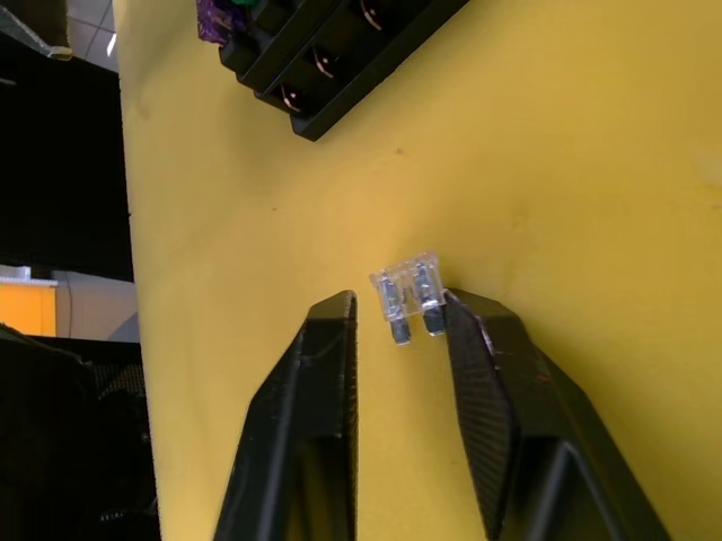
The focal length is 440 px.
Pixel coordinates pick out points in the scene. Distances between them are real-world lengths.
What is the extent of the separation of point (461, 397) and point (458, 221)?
0.127 feet

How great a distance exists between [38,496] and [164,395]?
0.386 feet

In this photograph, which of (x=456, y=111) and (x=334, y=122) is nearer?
(x=456, y=111)

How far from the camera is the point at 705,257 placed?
7.0 centimetres

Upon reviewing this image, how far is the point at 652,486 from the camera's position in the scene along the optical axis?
71mm

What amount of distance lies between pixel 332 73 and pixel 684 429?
0.11m

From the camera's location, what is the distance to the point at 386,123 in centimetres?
12.1

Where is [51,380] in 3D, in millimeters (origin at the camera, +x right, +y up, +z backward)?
(-195, -71, -276)

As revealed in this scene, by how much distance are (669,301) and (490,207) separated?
0.04 m

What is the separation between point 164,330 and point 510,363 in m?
0.18

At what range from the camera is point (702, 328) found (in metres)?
0.07

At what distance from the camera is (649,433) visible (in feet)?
0.24

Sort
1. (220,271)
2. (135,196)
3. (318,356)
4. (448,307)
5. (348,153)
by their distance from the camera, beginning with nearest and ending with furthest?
(318,356)
(448,307)
(348,153)
(220,271)
(135,196)

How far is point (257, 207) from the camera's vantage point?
16.0 cm

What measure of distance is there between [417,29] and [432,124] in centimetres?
2.5

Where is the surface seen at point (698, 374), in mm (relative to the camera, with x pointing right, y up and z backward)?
(53, -17, -69)

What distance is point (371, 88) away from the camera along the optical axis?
0.414ft

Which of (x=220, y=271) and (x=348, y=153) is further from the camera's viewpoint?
(x=220, y=271)

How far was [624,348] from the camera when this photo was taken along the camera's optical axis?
0.249 ft

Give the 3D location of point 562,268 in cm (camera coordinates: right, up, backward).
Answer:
(3.8, 0.0, -8.4)

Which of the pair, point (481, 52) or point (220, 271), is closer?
point (481, 52)

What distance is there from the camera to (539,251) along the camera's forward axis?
0.287 feet

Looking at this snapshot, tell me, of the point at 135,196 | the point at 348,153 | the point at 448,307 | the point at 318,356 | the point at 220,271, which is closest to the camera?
the point at 318,356
